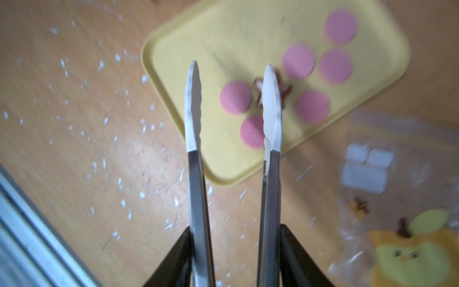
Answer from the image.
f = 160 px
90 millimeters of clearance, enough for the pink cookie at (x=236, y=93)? Yes.
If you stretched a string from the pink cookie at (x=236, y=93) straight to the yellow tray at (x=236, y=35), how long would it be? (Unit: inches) 3.0
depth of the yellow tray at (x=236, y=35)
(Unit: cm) 22.2
